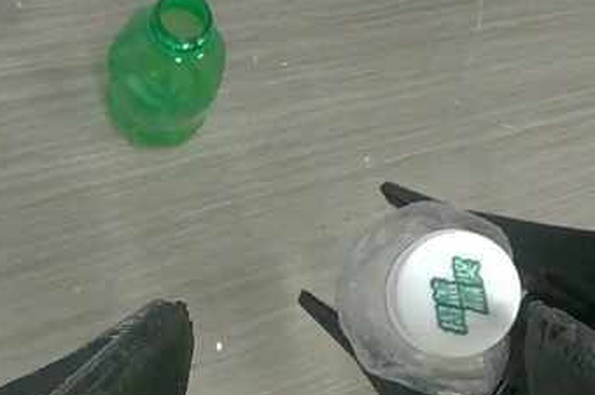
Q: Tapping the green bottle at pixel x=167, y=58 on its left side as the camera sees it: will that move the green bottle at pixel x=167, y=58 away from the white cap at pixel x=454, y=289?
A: no
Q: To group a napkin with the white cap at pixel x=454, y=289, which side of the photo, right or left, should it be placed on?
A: right
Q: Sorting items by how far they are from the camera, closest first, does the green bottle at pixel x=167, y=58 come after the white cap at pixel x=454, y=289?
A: yes
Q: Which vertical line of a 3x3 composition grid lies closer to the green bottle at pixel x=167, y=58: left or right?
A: left
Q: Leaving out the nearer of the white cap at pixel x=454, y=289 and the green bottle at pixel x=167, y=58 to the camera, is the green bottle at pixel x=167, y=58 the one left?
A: yes
